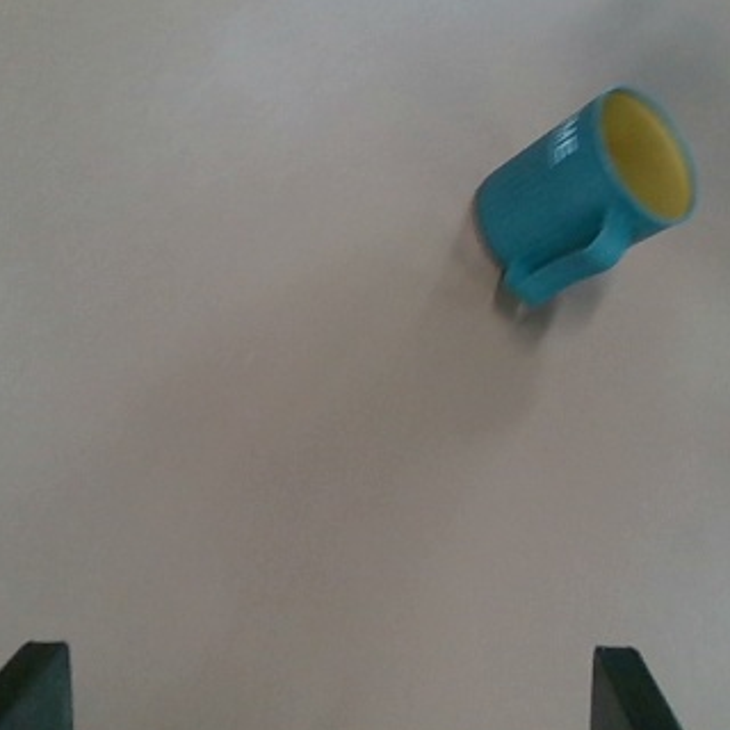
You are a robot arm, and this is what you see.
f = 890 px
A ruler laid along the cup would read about 12.2 cm.
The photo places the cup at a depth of 45.1 cm.
